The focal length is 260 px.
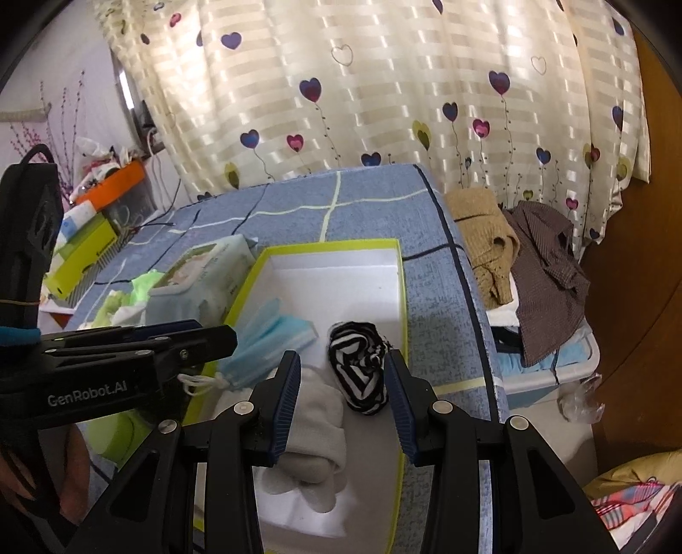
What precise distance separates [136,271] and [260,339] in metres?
0.418

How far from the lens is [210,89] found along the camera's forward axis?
436 mm

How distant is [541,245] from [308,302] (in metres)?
0.600

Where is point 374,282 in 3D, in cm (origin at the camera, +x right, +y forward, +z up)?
(3.5, 26.9, 0.8)

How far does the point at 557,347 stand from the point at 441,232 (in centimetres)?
44.8

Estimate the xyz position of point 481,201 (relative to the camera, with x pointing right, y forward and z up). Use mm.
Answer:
(288, 457, 179)

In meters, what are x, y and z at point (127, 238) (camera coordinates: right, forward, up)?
(-0.648, 0.593, 0.156)

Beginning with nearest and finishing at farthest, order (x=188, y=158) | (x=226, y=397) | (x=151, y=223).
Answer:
(x=226, y=397), (x=188, y=158), (x=151, y=223)

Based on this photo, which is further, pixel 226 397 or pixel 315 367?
pixel 315 367

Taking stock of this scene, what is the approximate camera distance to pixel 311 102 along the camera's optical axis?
1.670 ft

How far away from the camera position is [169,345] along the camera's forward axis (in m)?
0.100

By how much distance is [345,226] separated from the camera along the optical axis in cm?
36.0

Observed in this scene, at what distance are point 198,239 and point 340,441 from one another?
0.448 m

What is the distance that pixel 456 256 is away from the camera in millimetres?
257

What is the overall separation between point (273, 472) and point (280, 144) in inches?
24.88

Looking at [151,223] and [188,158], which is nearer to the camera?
[188,158]

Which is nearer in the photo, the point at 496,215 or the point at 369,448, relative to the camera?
the point at 369,448

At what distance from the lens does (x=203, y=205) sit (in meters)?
0.577

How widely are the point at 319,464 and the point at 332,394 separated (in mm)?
50

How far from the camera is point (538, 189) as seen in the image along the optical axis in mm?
560

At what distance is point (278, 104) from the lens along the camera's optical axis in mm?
493

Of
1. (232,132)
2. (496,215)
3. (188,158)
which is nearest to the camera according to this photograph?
(496,215)

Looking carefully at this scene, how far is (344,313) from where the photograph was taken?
0.247 metres
